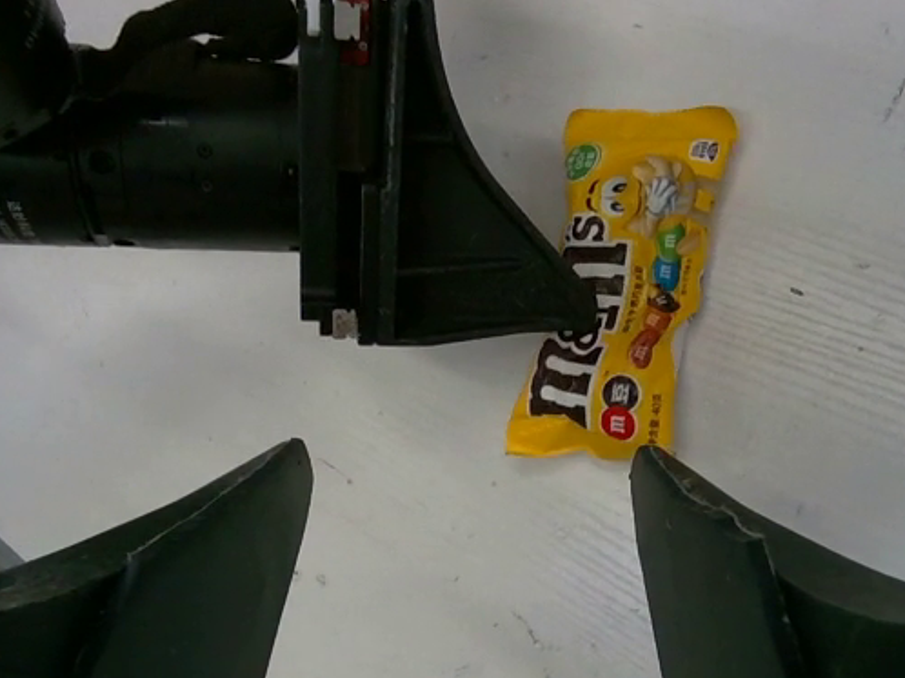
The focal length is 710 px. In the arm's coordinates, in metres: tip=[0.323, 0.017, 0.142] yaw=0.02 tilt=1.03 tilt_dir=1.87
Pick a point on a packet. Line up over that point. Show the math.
Packet: at (629, 300)
Where the gripper would land: (619, 453)
Error right in the picture ≈ 0.006 m
Error up in the picture ≈ 0.053 m
Picture right, in the arm's axes = (cos(yaw), sin(yaw)) = (cos(0.02), sin(0.02)) = (1.000, 0.020)
Picture up, in the arm's axes = (-sin(yaw), cos(yaw)) = (-0.020, 1.000)
Move = error right × picture right + error up × picture up = 0.006 × (1.000, 0.020) + 0.053 × (-0.020, 1.000) = (0.005, 0.053) m
Target = tip + move = (0.323, 0.017) + (0.005, 0.053) = (0.328, 0.070) m
Length of the move = √(0.005² + 0.053²) = 0.053 m
Already lined up (within 0.02 m)? 0.053 ≥ 0.02, so no
